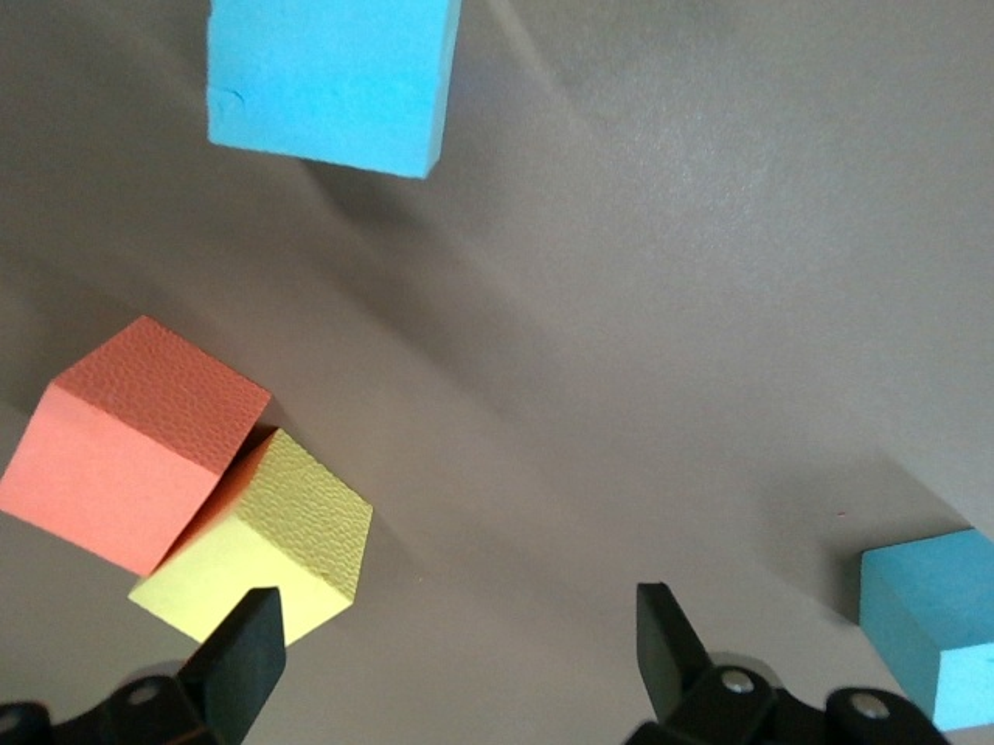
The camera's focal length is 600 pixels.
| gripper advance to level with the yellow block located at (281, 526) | 0.066 m. |
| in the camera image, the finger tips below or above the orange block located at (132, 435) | Below. |
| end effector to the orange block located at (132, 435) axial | 0.038 m. |
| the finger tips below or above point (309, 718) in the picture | Above. |
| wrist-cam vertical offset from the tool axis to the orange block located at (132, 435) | Up: 0.036 m. |
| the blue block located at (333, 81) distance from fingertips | 0.139 m. |
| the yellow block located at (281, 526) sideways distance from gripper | Left: 0.072 m. |
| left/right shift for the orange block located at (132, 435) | Left: 0.110 m. |
